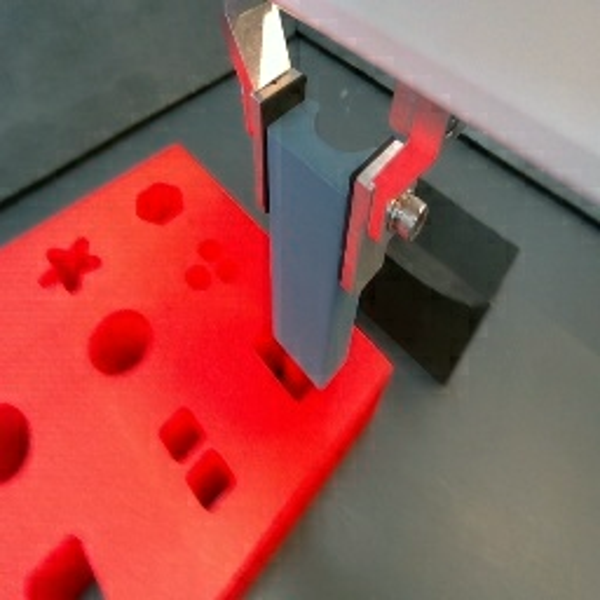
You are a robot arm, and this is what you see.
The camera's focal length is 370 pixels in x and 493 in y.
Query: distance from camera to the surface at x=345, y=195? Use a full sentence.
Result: From where the picture was taken, the surface at x=345, y=195 is about 11.3 cm away.
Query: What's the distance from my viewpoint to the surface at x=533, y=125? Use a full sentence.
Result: Along the camera's viewing axis, the surface at x=533, y=125 is 6.2 cm out.
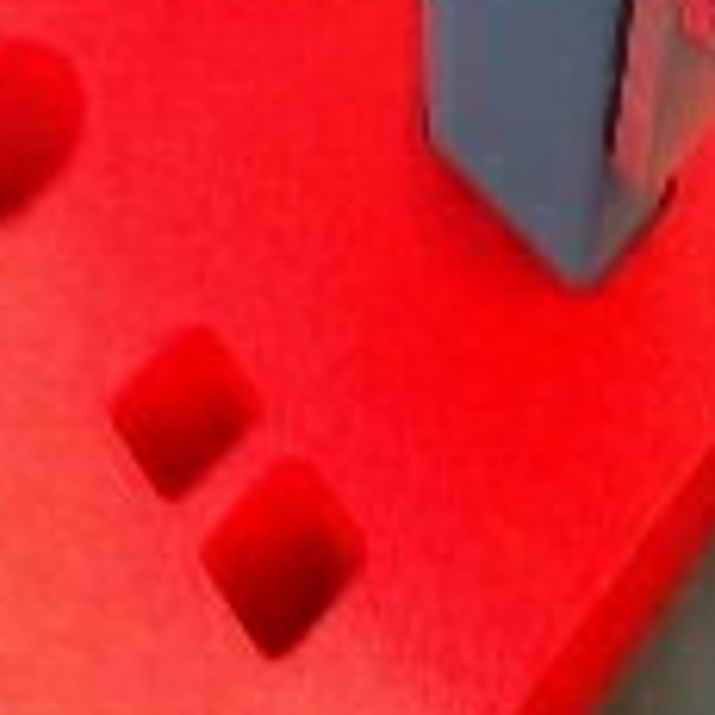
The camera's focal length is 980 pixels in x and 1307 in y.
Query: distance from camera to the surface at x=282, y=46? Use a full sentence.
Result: From where the picture was taken, the surface at x=282, y=46 is about 18.1 cm away.
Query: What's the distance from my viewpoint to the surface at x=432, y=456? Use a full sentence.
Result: Along the camera's viewing axis, the surface at x=432, y=456 is 14.4 cm out.
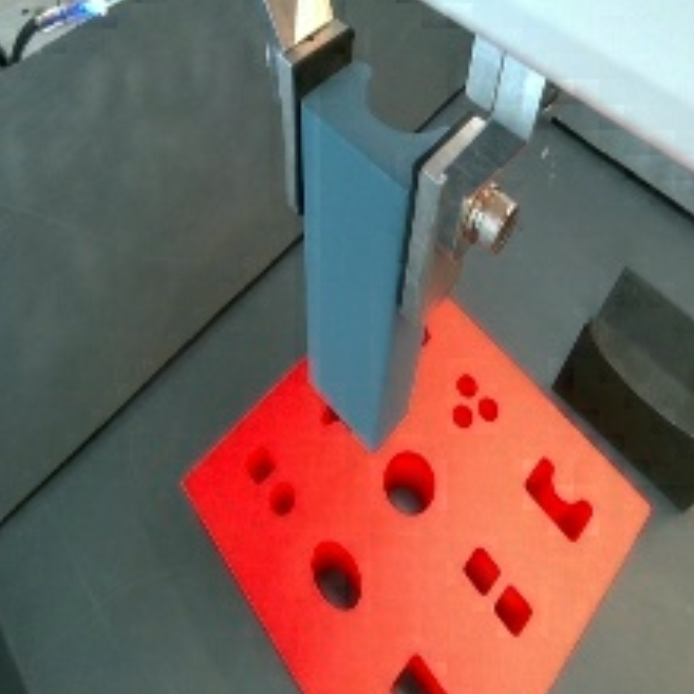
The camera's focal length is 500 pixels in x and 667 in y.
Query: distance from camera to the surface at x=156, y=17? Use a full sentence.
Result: From where the picture was taken, the surface at x=156, y=17 is about 38.6 cm away.
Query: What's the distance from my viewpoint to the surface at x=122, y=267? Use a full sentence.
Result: Along the camera's viewing axis, the surface at x=122, y=267 is 39.1 cm out.
